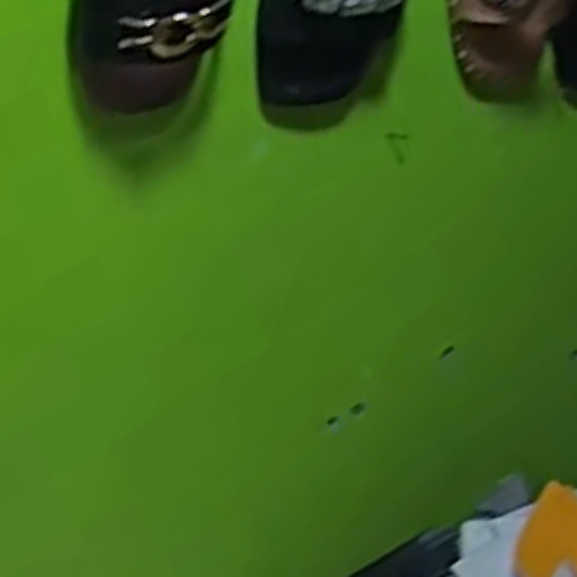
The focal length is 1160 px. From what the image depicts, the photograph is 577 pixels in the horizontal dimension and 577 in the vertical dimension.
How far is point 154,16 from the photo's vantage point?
0.661 meters

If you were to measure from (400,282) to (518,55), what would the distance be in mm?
494

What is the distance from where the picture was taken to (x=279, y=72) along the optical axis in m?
0.754

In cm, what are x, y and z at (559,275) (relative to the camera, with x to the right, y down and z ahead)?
(32.9, -1.6, 142.0)

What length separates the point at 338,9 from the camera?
2.262 feet

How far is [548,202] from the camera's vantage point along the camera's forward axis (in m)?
1.226

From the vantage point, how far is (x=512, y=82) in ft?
2.730

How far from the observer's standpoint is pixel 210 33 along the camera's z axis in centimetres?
66.2

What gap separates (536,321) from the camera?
1465 mm

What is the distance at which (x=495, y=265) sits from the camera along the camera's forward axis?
132.3 cm

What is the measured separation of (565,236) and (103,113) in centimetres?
73.1

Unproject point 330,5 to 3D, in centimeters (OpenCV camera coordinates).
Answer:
(2.5, -16.9, 68.9)

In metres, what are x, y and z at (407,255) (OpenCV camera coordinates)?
(0.123, -0.035, 1.204)

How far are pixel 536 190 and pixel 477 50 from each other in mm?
419

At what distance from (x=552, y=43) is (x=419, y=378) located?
0.635m

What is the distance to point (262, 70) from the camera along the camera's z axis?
755 mm
